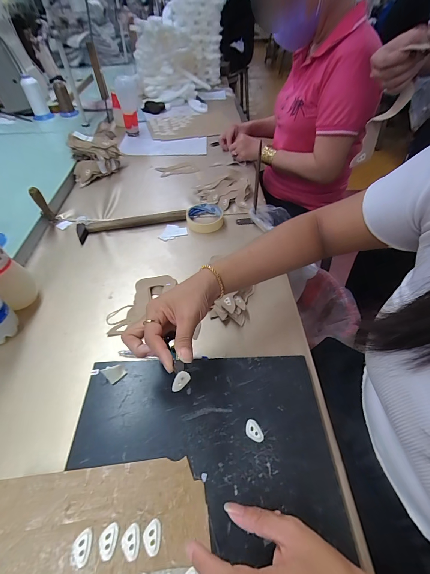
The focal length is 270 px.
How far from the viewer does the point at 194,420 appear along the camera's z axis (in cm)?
34.2

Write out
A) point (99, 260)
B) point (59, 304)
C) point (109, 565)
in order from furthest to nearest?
point (99, 260)
point (59, 304)
point (109, 565)

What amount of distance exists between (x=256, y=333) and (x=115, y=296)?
26.3 centimetres

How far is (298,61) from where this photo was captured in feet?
2.443

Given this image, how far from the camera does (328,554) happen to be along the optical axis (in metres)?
0.227

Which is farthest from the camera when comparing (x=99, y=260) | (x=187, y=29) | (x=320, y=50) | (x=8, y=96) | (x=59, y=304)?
(x=187, y=29)

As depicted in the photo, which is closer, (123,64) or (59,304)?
(59,304)

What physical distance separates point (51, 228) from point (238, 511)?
2.155 feet

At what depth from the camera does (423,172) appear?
0.236 m

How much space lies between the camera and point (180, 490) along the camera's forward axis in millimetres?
292

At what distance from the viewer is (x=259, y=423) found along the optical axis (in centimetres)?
34.0

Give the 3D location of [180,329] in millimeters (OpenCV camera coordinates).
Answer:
(-39, 48, 310)

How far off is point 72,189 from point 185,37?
0.959m

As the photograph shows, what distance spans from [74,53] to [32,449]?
1.967 meters

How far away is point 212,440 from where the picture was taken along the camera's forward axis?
326mm

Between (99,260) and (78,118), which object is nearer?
(99,260)

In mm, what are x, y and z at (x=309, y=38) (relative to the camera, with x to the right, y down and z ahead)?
(240, -629, 696)

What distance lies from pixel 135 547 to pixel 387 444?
0.911ft

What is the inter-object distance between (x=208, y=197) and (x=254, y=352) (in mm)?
429

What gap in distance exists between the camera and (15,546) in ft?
0.837

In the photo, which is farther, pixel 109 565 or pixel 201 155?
pixel 201 155

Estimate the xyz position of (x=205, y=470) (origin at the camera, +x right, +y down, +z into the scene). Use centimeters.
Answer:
(-1.1, 20.5, 30.7)

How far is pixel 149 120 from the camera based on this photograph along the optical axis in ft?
3.574
